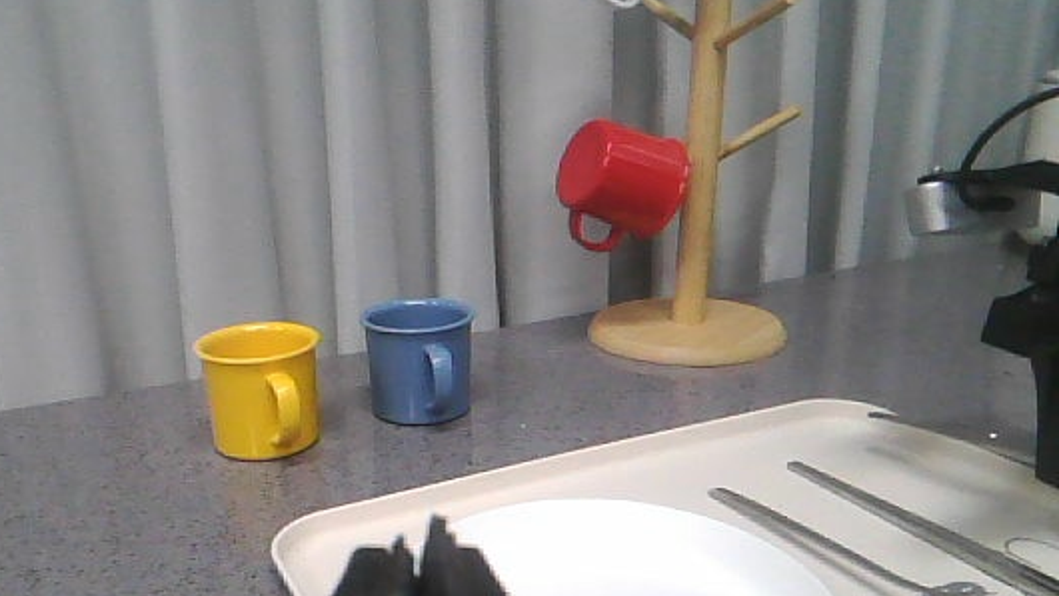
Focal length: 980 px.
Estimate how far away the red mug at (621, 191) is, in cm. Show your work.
Real size ≈ 9.4 cm
Edges: (557, 173), (678, 207)
Size in pixels = √((678 - 557)² + (207 - 173)²) = 126 px
Distance = focal length · real size / size in pixels = 980 · 9.4 / 126 = 73.1 cm
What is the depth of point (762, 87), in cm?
86.9
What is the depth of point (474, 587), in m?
0.106
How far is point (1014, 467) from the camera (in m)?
0.543
